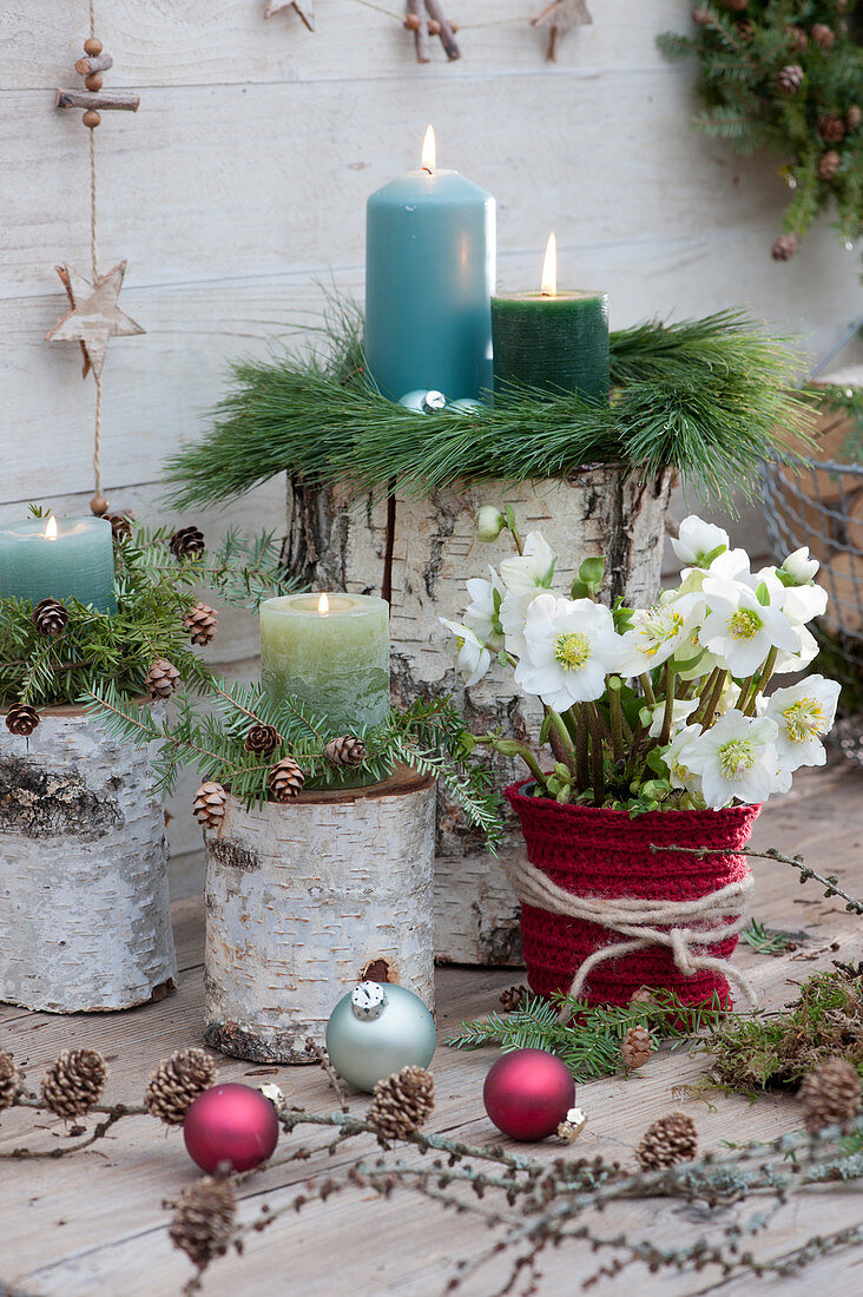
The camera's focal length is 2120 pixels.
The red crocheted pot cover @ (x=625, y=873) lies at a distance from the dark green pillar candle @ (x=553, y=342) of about one foot.
